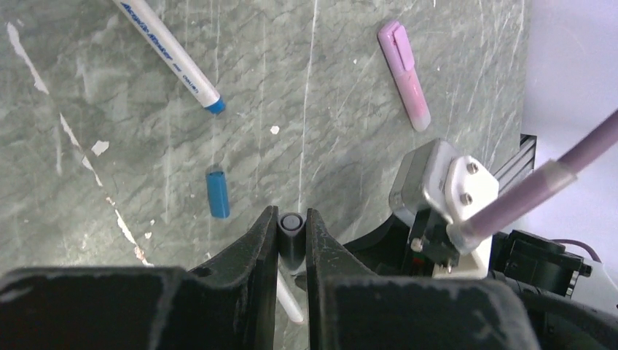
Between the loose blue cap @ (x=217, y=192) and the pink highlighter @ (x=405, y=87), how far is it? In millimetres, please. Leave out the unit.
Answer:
206
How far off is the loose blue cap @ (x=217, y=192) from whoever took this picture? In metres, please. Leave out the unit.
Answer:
0.211
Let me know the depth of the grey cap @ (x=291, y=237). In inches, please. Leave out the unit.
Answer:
4.9
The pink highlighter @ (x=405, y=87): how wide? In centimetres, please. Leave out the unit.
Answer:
2.2
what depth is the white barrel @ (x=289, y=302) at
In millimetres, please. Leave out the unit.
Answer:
276
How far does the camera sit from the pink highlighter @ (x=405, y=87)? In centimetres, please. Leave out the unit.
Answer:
30.5
